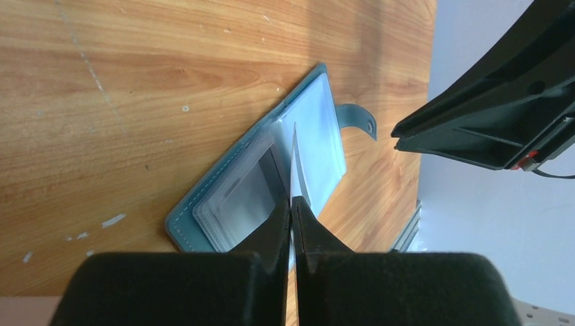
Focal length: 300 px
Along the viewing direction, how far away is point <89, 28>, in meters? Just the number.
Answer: 0.101
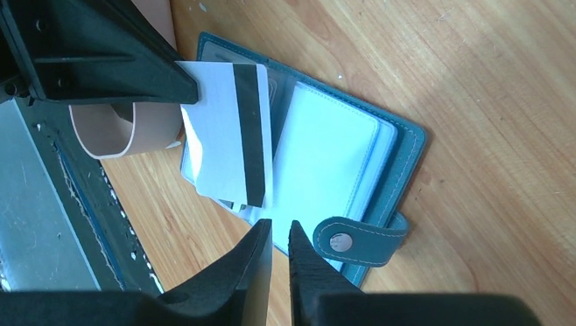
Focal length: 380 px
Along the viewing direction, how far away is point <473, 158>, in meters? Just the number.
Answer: 0.156
